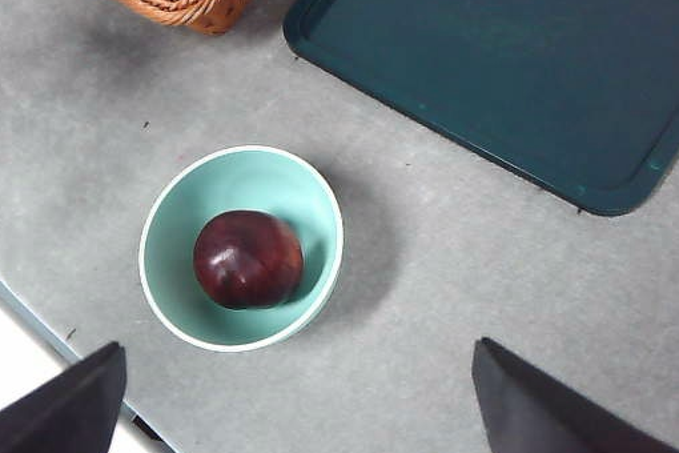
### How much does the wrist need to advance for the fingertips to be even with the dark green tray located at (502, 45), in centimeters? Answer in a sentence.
The approach-axis offset between the TCP and the dark green tray is 30.0 centimetres.

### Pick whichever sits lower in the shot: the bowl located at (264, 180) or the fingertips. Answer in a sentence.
In the shot, the fingertips appear lower than the bowl located at (264, 180).

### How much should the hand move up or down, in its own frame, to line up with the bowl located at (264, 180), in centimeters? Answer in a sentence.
In gripper coordinates, the vertical correction needed to align with the bowl located at (264, 180) is 4.4 centimetres down.

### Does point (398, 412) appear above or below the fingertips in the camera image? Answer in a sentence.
In the camera image, point (398, 412) is below the fingertips.

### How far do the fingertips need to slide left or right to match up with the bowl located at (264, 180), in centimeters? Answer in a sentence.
For the fingers to line up with the bowl, the hand should shift 2.3 centimetres left.

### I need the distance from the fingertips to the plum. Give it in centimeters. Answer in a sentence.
From the end effector fingertips to the plum it is 20.6 centimetres.

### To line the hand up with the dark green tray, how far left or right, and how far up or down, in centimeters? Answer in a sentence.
To point right at the dark green tray, I need to shift 13.1 centimetres right and 3.3 centimetres up.

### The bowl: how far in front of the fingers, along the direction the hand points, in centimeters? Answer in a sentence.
The gripper's remaining advance to be level with the bowl is 25.5 centimetres.

